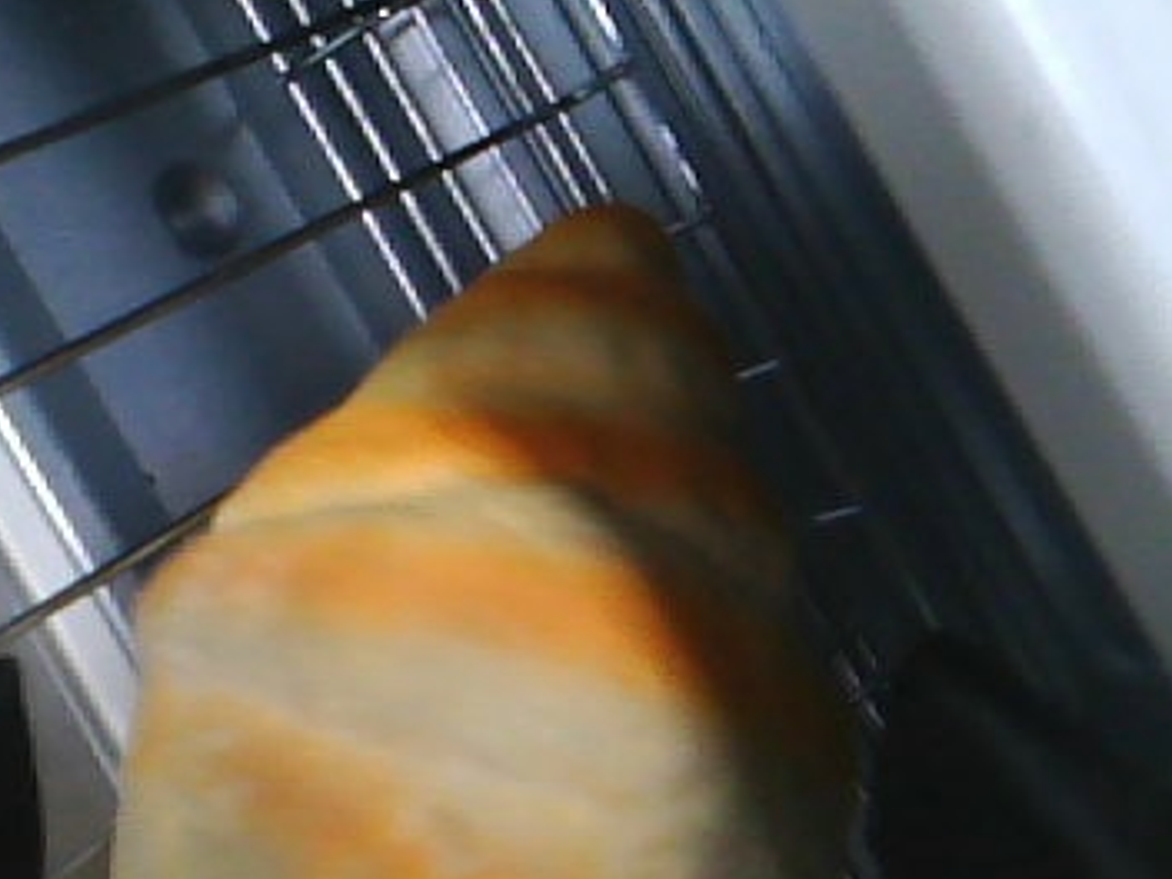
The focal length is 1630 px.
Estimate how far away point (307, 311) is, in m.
0.255
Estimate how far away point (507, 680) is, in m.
0.143
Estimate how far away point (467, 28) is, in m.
0.289
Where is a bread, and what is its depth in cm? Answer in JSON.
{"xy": [487, 780], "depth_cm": 14.0}
